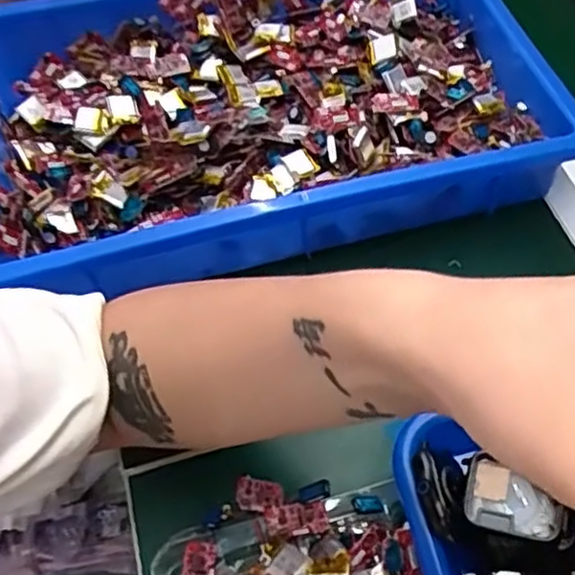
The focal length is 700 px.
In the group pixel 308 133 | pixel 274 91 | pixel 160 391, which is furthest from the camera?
pixel 274 91

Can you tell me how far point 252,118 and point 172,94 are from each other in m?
0.08

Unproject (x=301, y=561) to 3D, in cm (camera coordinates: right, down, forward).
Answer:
(0.7, 12.3, 31.5)

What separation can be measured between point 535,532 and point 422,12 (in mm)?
393

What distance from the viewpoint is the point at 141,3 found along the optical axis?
56.4cm

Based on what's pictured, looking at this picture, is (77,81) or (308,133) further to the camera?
(77,81)

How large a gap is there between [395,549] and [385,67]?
0.33 metres

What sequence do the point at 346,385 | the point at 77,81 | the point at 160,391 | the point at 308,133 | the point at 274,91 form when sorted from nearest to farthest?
the point at 346,385 < the point at 160,391 < the point at 308,133 < the point at 274,91 < the point at 77,81

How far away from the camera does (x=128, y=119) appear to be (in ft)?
1.71

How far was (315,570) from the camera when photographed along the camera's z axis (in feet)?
1.02

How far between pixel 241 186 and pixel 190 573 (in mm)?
244

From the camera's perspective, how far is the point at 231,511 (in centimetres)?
35.2

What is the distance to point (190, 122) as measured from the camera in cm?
48.7

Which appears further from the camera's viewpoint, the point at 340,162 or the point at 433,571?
the point at 340,162

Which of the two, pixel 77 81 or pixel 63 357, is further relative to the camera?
pixel 77 81

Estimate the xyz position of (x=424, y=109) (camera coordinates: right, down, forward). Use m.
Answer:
(0.093, -0.120, 0.468)

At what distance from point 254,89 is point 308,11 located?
10.5cm

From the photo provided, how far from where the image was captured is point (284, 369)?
0.23 m

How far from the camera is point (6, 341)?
0.29 meters

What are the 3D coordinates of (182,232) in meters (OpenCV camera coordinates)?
(-0.057, -0.030, 0.392)

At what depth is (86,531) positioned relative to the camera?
2.902 ft

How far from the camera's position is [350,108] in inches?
18.21

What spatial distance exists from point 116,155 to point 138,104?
5.7 centimetres
